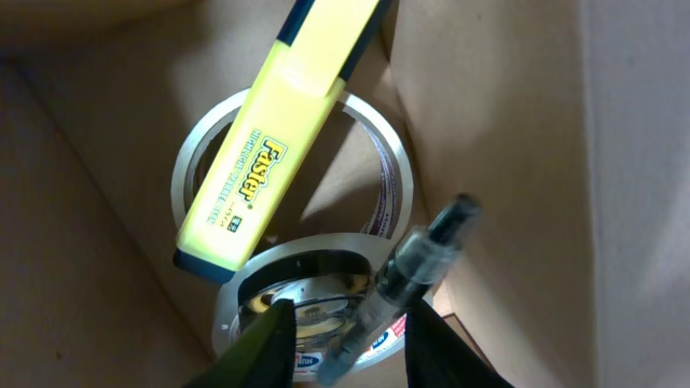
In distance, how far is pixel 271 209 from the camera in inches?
4.47

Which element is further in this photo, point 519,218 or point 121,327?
point 121,327

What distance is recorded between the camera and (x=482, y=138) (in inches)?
3.64

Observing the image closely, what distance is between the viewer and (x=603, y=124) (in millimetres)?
57

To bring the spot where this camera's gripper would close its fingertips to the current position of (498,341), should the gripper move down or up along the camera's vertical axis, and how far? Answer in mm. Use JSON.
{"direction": "down", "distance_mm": 25}

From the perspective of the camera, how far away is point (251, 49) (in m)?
0.133

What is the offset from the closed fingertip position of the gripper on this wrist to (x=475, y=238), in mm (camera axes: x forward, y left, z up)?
(29, -46, 18)

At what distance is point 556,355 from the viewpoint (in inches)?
3.76

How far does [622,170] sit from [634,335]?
1.69 inches

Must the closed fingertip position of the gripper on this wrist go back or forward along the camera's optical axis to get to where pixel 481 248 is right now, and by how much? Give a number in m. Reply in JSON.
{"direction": "forward", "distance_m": 0.027}

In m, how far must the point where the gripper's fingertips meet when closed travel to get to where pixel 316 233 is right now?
0.071

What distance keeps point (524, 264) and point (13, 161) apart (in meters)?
0.155

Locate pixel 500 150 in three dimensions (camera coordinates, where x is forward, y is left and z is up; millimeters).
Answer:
(86, -38, 11)

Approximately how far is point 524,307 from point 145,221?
14.7cm

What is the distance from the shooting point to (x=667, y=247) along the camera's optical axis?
7.1 cm

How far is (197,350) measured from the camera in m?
0.166

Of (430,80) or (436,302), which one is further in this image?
(436,302)

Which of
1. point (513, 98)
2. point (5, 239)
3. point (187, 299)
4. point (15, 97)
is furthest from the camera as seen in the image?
point (187, 299)

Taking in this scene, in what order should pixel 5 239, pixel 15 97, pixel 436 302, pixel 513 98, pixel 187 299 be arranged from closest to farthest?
pixel 513 98 < pixel 5 239 < pixel 15 97 < pixel 187 299 < pixel 436 302

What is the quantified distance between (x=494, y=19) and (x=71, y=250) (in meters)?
0.140

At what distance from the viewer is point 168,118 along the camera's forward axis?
0.136m

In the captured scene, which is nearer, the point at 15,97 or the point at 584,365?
the point at 584,365

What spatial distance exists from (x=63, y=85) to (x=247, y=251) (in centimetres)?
9.1

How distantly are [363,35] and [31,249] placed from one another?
0.114 metres

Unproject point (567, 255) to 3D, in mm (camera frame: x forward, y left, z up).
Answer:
(75, -47, -13)

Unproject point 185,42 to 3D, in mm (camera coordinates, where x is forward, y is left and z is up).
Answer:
(129, 60, 56)

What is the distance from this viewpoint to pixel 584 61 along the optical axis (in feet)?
0.175
